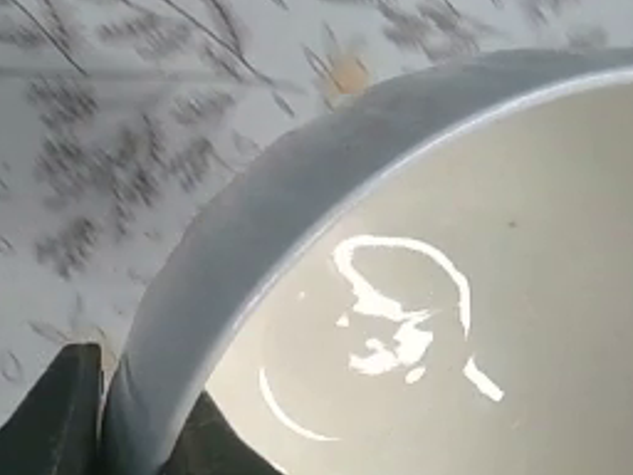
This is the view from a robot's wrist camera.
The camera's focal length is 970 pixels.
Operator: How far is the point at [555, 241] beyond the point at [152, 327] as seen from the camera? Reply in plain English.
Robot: 5.8 cm behind.
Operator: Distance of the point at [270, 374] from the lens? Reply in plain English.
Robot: The camera is 16.6 cm from the point at [270, 374].
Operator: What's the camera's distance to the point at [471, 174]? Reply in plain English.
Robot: It's roughly 16.5 cm from the lens.
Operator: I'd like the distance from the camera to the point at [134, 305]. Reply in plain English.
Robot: About 26.6 cm from the camera.
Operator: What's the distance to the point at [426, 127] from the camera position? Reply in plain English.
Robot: 10.5 cm.
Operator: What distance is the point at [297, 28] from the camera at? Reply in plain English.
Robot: Around 27.8 cm.
